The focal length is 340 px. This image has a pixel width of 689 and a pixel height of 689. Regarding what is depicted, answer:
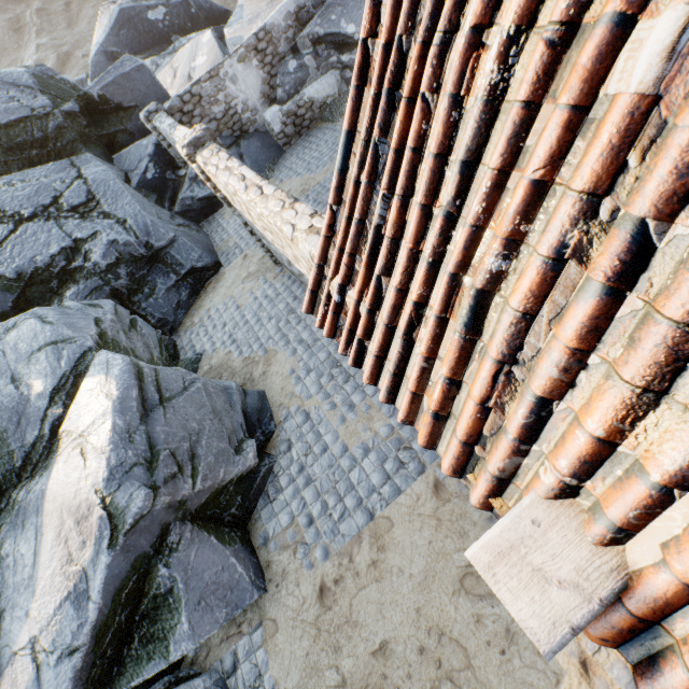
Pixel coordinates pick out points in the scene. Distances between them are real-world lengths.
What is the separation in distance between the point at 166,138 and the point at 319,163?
16.0 ft

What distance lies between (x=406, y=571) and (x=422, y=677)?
0.94m

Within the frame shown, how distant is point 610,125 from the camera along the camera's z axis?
1042 mm

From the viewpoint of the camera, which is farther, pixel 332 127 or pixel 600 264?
pixel 332 127

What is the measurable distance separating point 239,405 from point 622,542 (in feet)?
18.7

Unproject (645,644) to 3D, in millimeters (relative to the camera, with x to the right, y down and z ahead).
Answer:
(1005, 1001, 1150)

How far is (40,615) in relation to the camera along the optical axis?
391cm

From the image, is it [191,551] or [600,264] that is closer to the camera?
[600,264]

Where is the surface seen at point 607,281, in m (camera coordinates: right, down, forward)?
(0.85, -0.20, 1.12)

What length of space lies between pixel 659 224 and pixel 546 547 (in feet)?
3.80

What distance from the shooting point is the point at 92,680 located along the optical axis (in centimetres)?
376

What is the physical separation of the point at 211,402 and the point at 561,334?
544cm

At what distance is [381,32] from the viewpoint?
1.89m

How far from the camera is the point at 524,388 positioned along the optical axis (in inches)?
55.7

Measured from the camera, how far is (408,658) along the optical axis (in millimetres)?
3748

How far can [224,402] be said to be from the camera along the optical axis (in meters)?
5.93

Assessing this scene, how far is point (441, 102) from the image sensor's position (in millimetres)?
1537

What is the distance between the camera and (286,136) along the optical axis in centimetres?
1228

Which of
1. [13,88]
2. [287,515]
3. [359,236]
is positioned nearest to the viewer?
[359,236]

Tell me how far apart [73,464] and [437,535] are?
4839 millimetres

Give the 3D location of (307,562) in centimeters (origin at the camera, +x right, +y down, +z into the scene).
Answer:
(-51, 299, 473)

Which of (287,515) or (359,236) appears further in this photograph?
(287,515)

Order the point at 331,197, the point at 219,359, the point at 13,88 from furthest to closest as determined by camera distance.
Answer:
the point at 13,88
the point at 219,359
the point at 331,197
